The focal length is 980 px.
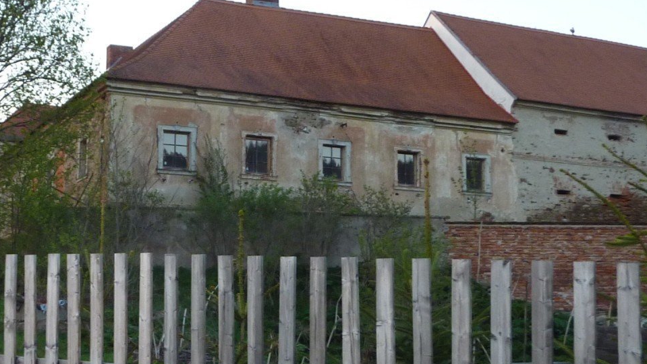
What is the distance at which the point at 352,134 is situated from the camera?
29587 mm

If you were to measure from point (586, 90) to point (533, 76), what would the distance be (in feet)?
6.81

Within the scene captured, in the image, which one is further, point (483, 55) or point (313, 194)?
point (483, 55)

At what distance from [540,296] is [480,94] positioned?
30.8 meters

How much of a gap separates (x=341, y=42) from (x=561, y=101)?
753cm

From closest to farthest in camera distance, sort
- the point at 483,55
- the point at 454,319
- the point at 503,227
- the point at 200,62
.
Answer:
the point at 454,319 → the point at 503,227 → the point at 200,62 → the point at 483,55

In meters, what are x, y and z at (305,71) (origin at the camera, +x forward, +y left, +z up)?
(30.35, 0.58, 3.41)

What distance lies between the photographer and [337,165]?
96.1ft

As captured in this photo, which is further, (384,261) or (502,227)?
(502,227)

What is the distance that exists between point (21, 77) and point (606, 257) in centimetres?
1536

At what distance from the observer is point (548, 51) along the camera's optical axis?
123ft

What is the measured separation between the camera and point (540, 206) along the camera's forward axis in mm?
32486

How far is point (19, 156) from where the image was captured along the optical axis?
2270cm

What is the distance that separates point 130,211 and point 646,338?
57.8ft

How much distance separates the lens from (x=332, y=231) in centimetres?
2637

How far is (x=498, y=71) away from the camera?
111 ft

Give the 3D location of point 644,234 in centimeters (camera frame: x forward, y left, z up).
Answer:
(368, -117, -19)

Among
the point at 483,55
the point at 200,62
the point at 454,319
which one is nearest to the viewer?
the point at 454,319

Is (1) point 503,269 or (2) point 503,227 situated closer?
(1) point 503,269

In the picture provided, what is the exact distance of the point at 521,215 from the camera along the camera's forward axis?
3216 cm

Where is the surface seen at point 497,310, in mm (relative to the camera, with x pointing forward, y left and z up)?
(3156, -549, -410)

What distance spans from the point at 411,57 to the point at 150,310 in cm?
3035

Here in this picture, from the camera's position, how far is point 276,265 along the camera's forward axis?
55.3 feet
